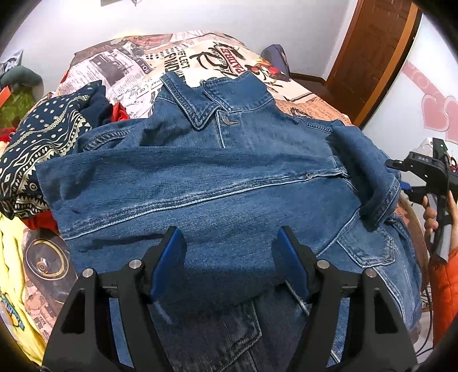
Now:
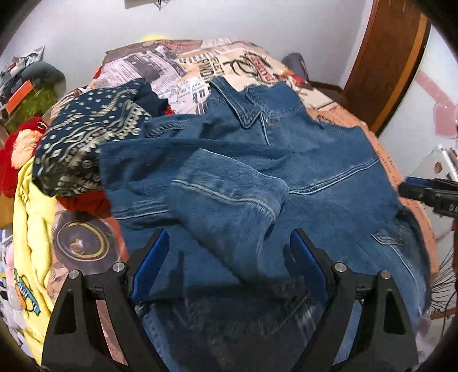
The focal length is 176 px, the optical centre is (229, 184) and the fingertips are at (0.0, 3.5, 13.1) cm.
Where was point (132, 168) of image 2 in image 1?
[64, 188]
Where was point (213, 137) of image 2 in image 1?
[157, 143]
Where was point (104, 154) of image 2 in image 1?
[39, 176]
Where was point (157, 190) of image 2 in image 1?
[89, 207]
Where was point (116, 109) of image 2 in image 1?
[64, 120]
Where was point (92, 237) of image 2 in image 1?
[54, 255]
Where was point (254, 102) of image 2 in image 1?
[212, 98]
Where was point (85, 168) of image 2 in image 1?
[33, 191]
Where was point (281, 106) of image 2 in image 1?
[244, 100]
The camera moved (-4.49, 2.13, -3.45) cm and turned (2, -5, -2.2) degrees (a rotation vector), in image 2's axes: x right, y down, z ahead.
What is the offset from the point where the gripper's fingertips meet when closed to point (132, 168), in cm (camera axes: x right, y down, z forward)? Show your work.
Match in image 1: (64, 188)
Lens distortion: too large to triangulate
Depth ≈ 16.0 cm
Right of the camera ≈ -9.9 cm
Down from the camera ≈ -1.6 cm
From the fingertips = (right, down, depth) - fingertips = (-9.9, -1.6, 16.0) - (0.0, 3.5, 13.1) = (-9.9, -5.1, 2.9) cm
Would the fingertips close on that exact spot? no
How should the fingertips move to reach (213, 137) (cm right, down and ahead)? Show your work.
Match in image 1: (157, 143)
Lens distortion: too large to triangulate
Depth ≈ 23.9 cm
Right of the camera ≈ -2.3 cm
Down from the camera ≈ -6.5 cm
From the fingertips = (right, down, depth) - fingertips = (-2.3, -6.5, 23.9) - (0.0, 3.5, 13.1) = (-2.3, -10.0, 10.8) cm
Would the fingertips close on that exact spot? no
